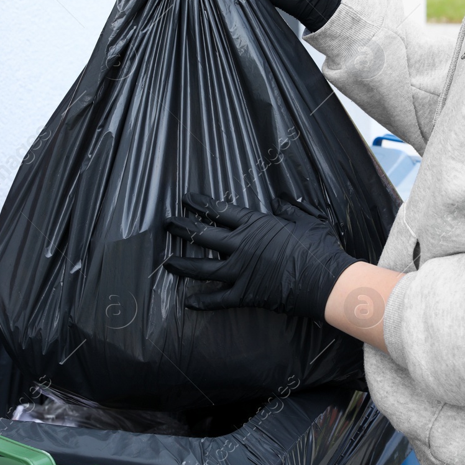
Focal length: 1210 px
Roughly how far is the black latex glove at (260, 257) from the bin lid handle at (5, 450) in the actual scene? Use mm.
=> 300 mm.
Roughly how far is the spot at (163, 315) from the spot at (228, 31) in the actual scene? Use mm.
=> 305 mm.
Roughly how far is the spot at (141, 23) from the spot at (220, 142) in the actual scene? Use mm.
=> 161 mm.
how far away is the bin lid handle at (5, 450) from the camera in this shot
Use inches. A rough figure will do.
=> 42 in.
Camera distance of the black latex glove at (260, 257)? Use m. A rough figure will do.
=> 1.18 m.
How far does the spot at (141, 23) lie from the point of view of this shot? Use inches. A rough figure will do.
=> 52 in.
